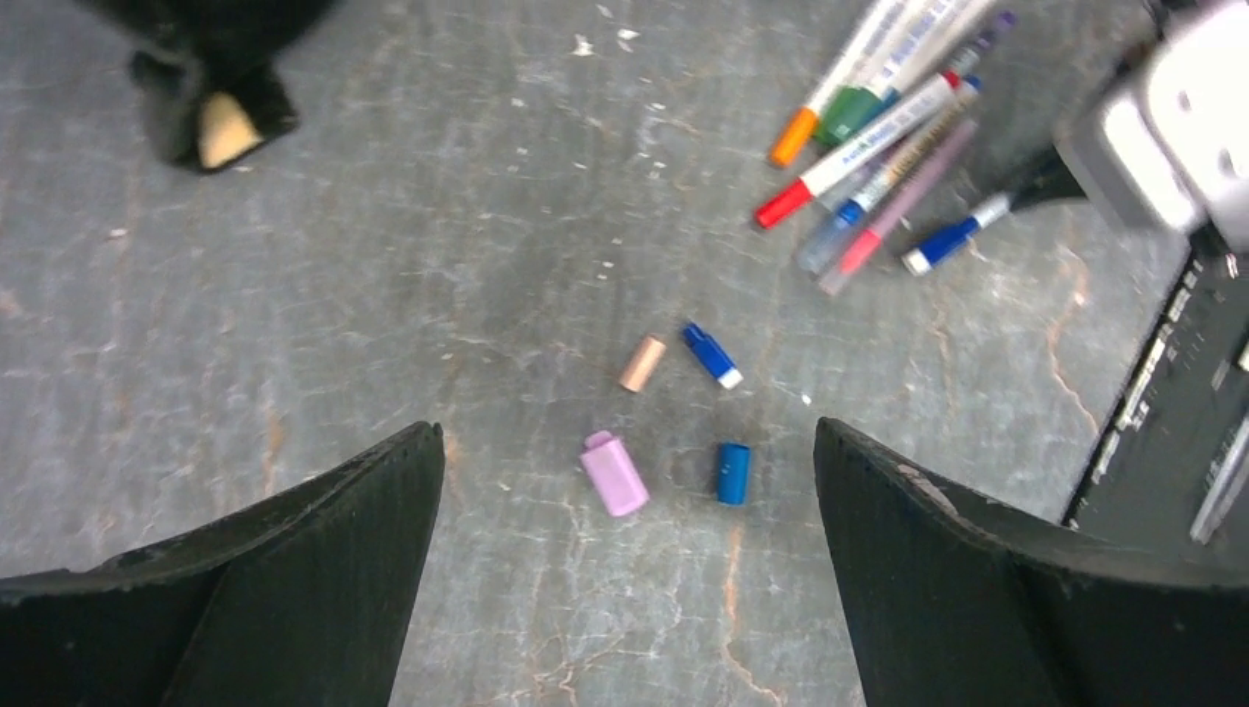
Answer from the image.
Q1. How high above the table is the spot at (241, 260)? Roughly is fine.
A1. 0 centimeters.

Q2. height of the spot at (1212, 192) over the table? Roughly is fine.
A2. 18 centimeters.

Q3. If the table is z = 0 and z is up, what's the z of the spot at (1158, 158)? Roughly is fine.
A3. 18 centimeters.

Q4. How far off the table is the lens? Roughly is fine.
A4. 35 centimeters.

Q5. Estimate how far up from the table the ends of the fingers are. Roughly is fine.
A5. 20 centimeters.

